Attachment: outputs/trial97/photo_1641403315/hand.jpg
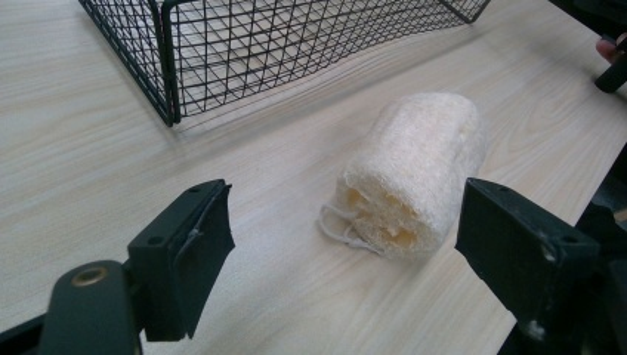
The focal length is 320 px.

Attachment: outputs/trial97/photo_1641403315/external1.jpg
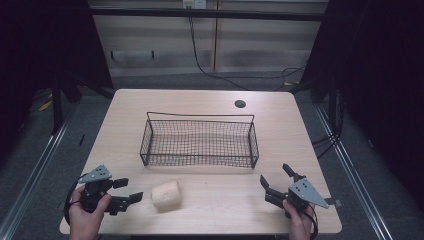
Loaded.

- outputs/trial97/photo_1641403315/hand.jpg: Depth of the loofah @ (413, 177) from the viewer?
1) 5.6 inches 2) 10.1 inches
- 1
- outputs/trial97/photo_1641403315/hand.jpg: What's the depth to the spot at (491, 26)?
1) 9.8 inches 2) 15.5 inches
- 2
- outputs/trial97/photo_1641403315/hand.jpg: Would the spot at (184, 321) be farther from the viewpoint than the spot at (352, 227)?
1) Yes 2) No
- 2
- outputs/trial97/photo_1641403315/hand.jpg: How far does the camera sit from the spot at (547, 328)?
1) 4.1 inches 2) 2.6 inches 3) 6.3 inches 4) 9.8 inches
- 2
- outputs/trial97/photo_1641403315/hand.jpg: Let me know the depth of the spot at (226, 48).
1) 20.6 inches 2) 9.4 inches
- 2
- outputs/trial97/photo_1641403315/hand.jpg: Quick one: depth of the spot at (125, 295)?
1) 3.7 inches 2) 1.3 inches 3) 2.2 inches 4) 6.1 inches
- 3
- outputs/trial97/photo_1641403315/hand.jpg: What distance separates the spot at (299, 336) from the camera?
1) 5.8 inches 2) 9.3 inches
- 1
